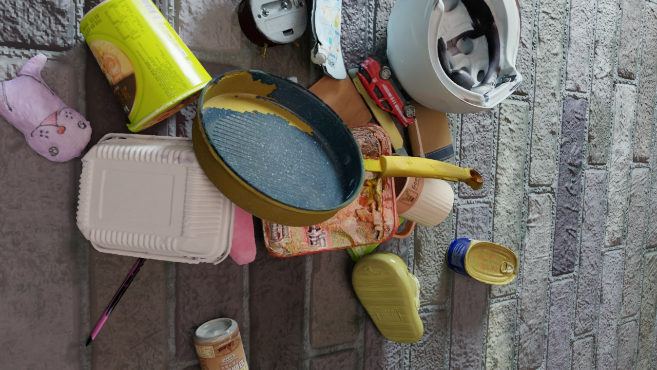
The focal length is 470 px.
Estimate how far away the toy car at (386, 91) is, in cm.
70.4
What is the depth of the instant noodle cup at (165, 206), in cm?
50.3
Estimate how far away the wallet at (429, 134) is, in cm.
78.5
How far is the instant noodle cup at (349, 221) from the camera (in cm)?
64.4
